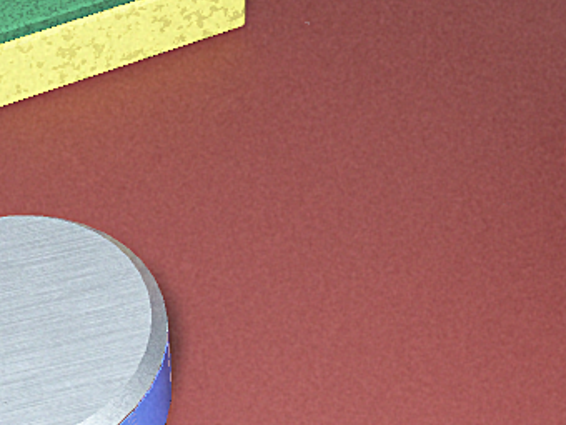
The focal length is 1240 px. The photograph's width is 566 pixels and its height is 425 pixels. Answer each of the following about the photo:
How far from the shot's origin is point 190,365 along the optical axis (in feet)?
1.165

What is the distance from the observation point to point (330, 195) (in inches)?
15.89

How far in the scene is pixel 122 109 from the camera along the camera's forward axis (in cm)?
43.0

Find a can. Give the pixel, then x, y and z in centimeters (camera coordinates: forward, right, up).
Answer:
[12,369], at (30.9, -6.9, -4.0)

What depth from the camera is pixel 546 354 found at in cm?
36.2

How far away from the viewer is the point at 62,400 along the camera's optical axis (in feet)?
0.995
